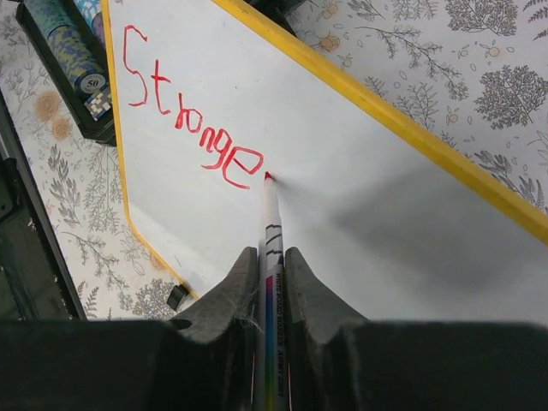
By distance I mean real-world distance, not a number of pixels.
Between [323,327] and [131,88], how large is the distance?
0.723ft

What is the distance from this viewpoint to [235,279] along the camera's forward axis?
10.5 centimetres

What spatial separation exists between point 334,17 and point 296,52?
0.287 meters

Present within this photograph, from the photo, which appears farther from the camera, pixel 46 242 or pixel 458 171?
pixel 46 242

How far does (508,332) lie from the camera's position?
0.032 metres

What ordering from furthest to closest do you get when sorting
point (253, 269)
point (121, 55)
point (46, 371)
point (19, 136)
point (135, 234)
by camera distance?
point (19, 136) > point (135, 234) > point (121, 55) > point (253, 269) > point (46, 371)

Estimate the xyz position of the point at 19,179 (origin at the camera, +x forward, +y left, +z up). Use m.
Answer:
(0.465, 0.323, 0.033)

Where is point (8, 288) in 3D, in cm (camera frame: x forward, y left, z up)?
(44.3, 32.2, -10.0)

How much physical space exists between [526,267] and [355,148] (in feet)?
0.238

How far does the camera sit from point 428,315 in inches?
6.61

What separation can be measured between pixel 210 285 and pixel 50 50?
12.20 inches

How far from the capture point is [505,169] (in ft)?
1.082

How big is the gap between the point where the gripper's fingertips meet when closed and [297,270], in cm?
3.6

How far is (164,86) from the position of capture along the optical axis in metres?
0.213

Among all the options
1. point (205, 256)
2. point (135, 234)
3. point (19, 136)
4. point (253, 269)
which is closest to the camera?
point (253, 269)

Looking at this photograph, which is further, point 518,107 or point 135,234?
point 135,234

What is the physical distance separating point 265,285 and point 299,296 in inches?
1.45

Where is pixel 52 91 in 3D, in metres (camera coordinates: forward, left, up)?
(0.470, 0.283, 0.146)

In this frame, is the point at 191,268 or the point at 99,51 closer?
the point at 191,268

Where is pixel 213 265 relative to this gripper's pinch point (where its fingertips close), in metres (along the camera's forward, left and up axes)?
(0.146, 0.047, -0.028)

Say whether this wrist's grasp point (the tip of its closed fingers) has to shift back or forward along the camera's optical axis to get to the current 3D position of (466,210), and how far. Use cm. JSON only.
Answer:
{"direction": "back", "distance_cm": 2.1}

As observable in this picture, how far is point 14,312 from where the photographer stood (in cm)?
43.6

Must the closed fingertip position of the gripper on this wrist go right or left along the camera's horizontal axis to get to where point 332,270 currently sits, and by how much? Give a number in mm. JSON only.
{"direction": "right", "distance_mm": 32}

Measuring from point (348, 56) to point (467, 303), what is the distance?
300mm

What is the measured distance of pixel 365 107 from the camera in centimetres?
13.5

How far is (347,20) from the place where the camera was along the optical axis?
0.384m

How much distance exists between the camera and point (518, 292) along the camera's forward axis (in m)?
0.131
